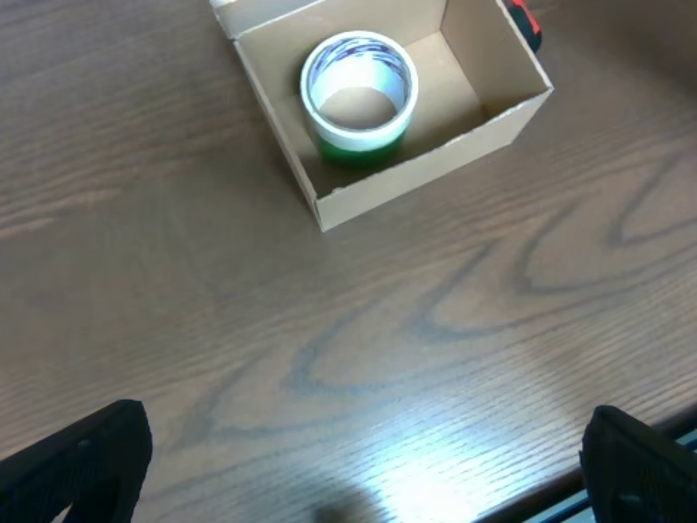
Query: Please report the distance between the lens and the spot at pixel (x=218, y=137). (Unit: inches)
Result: 17.1
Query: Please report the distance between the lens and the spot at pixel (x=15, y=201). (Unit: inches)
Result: 16.8
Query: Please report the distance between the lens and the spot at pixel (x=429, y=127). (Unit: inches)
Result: 17.0
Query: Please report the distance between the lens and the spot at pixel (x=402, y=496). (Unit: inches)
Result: 15.0
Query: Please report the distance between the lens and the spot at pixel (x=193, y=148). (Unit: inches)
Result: 17.0
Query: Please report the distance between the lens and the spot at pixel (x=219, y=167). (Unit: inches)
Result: 16.9
